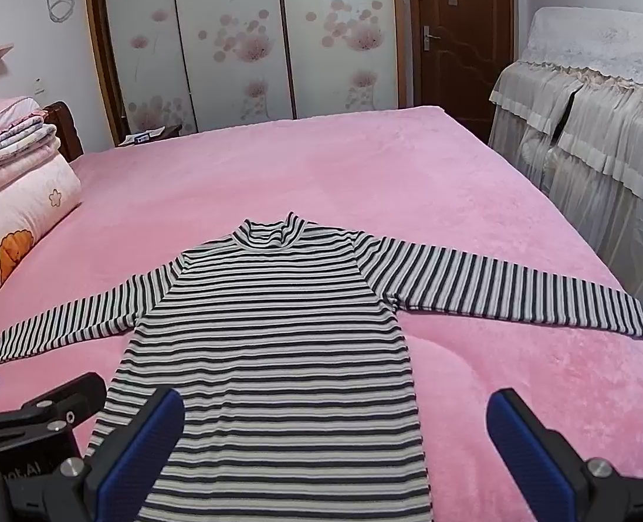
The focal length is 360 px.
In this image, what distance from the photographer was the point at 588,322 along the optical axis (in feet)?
1.35

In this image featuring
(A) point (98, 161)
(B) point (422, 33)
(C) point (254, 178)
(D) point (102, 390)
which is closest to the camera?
(D) point (102, 390)

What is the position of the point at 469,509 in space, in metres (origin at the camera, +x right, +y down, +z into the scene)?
(0.144, 0.241, 0.266)

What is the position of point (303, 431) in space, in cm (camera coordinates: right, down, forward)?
(-2.1, 18.5, 35.8)

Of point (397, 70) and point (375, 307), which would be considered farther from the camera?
point (397, 70)

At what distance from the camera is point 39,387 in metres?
0.43

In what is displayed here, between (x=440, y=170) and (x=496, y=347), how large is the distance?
1.985ft

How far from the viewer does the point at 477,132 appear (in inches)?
108.13

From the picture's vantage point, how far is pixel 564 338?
0.41 m

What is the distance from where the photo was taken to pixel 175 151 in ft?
4.80

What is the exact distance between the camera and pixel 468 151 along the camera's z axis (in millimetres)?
998

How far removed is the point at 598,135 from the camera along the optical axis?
940 mm

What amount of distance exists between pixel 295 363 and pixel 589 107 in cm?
137.4

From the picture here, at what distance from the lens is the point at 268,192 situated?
2.976 ft

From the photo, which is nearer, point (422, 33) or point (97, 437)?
point (97, 437)

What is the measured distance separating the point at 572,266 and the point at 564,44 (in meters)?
1.42

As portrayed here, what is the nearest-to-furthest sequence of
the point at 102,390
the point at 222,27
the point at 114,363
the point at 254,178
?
the point at 102,390
the point at 114,363
the point at 254,178
the point at 222,27

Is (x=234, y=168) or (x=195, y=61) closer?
(x=234, y=168)

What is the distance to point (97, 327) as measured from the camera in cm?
52.2

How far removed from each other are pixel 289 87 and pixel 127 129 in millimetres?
1240

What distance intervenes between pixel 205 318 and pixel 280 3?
2106 millimetres

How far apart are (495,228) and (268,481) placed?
59.4 centimetres

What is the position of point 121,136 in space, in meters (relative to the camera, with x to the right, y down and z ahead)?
(-1.479, -0.938, 2.252)
